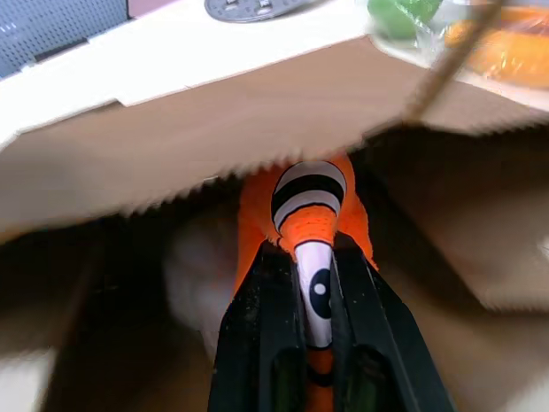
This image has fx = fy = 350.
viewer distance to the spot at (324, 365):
7.0cm
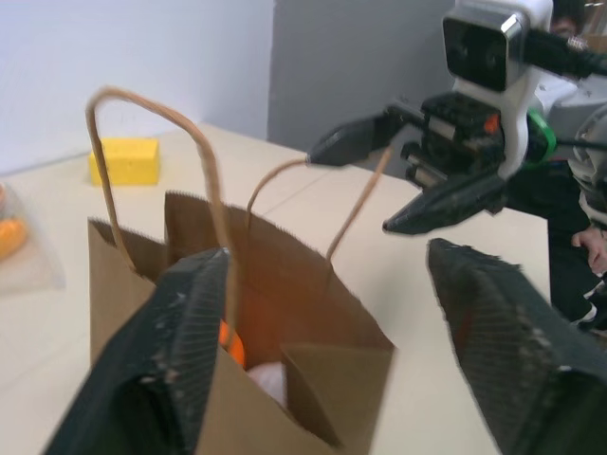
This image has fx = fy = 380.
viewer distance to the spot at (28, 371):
32.2cm
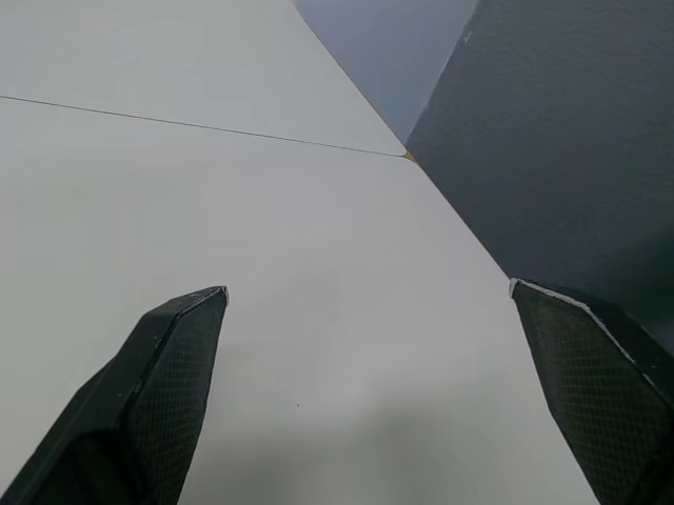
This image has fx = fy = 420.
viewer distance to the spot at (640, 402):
6.0cm
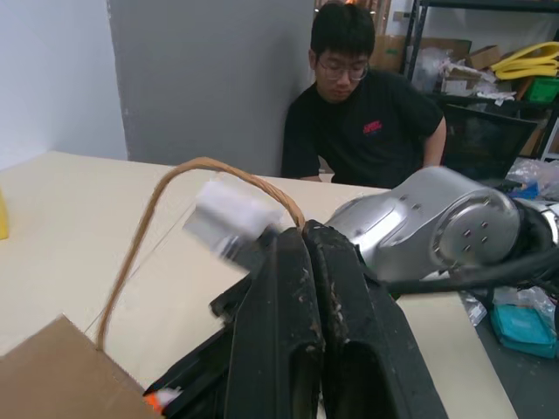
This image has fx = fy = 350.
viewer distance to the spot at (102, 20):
89.4cm
